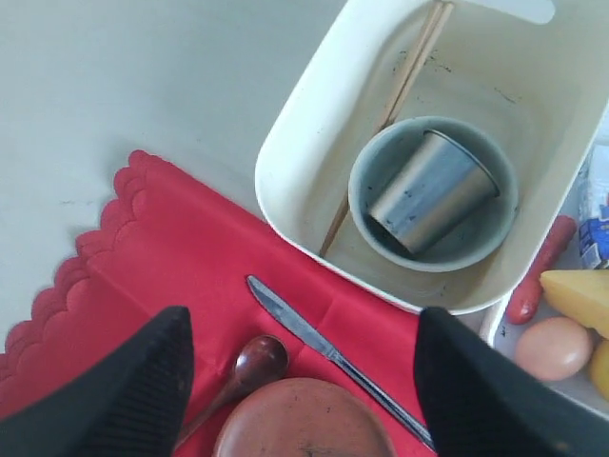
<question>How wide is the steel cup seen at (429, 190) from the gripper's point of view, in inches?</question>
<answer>roughly 2.3 in</answer>
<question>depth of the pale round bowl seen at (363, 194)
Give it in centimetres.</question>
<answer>roughly 39.0 cm</answer>
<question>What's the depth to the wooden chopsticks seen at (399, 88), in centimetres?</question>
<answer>roughly 45.2 cm</answer>
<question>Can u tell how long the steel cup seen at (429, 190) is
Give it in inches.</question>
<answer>roughly 3.2 in</answer>
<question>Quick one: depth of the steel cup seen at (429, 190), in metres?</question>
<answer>roughly 0.348 m</answer>
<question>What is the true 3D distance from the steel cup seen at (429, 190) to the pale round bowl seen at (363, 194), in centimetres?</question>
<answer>roughly 6.1 cm</answer>
